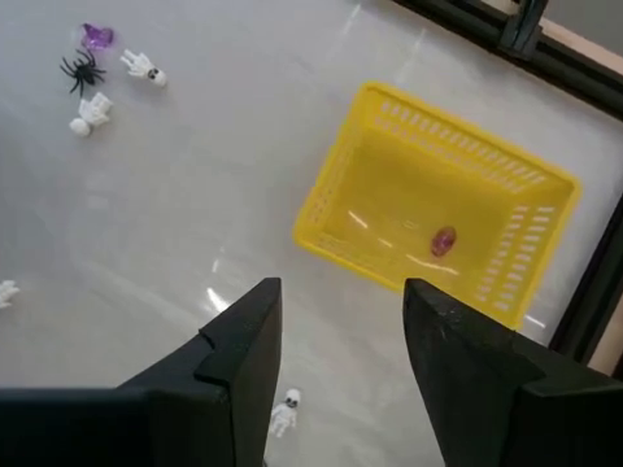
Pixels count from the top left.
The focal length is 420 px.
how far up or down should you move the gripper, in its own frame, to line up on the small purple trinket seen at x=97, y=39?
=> Shift 8.1 centimetres up.
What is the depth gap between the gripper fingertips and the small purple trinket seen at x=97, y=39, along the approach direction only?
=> Still 24.8 centimetres.
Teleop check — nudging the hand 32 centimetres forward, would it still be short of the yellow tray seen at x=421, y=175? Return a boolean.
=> False
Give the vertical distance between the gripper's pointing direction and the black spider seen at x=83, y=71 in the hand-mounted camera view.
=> Move 5.8 centimetres up.
